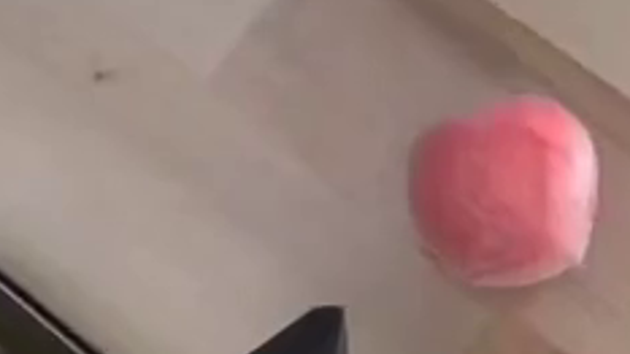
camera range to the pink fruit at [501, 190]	13.0 centimeters
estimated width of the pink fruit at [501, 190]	2.9 centimeters
